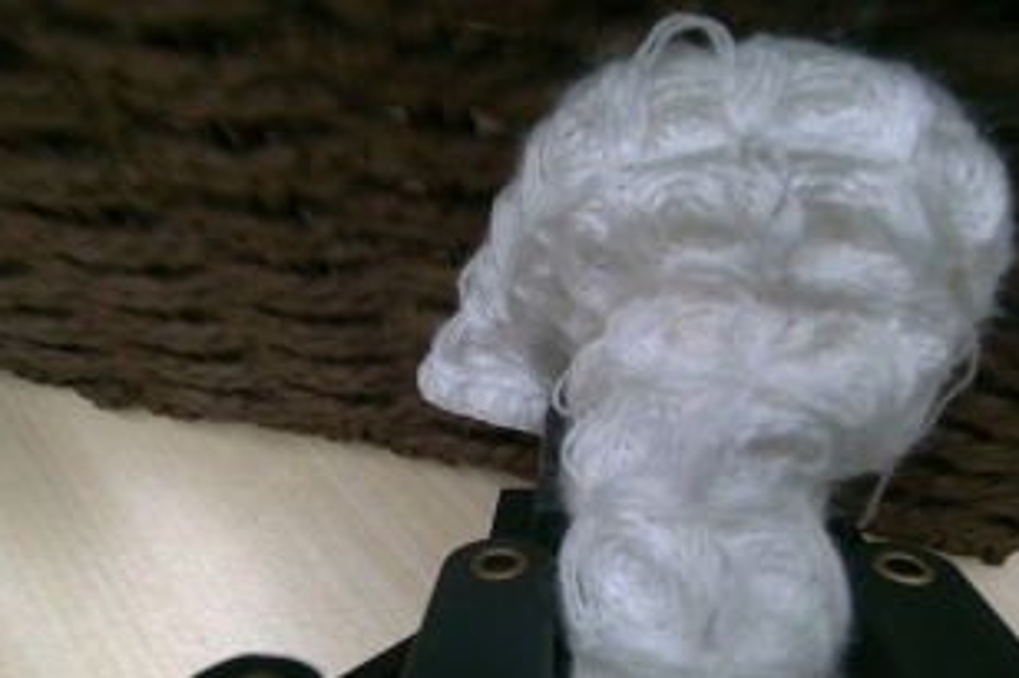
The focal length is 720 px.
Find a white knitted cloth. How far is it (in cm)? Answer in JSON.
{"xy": [732, 272], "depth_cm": 6.5}
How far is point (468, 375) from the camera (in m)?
0.09
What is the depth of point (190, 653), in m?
0.13
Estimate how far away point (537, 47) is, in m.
0.06
